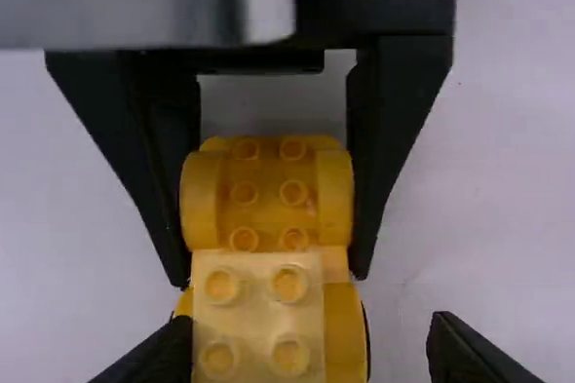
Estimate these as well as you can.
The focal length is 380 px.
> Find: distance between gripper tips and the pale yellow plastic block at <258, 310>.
1.6 cm
